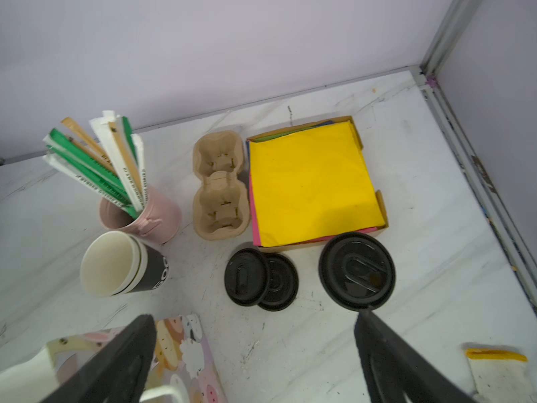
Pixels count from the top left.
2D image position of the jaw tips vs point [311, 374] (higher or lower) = Higher
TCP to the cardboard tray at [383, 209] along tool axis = 25.1 cm
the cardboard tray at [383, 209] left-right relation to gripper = Right
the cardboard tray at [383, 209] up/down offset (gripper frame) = Down: 8.7 cm
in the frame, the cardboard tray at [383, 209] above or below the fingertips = Above
